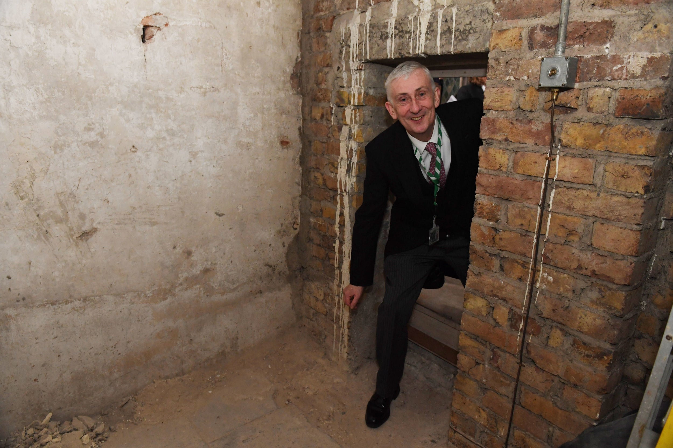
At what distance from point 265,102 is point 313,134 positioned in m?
0.33

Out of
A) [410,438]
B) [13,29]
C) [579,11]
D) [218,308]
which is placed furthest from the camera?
[218,308]

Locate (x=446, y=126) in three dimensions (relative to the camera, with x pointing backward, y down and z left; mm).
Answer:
(-2098, -466, -528)

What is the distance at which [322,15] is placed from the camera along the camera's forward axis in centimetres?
240

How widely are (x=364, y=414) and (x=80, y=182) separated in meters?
1.81

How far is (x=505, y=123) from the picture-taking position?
1.61m

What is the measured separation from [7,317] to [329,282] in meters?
1.60

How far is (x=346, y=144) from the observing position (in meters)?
2.41

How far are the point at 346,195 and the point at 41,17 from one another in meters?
1.58

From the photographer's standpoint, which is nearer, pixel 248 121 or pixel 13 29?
pixel 13 29

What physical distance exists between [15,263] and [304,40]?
73.2 inches

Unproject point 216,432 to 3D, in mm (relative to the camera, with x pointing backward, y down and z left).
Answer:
(-2168, 1031, 594)

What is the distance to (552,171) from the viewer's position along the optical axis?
1.50 metres

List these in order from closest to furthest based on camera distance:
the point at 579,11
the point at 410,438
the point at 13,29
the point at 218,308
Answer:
1. the point at 579,11
2. the point at 13,29
3. the point at 410,438
4. the point at 218,308

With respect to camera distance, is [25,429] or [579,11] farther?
[25,429]

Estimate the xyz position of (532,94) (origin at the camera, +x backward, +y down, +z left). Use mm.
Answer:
(-1521, -451, -680)

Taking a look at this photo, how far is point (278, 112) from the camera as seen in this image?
2590 mm

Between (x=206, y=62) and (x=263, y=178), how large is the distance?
705 mm

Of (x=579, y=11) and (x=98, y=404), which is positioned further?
(x=98, y=404)

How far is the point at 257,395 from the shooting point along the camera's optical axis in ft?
8.00

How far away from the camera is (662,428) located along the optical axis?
1165 millimetres

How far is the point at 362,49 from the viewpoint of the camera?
2.22 metres

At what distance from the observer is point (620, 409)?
1.63m
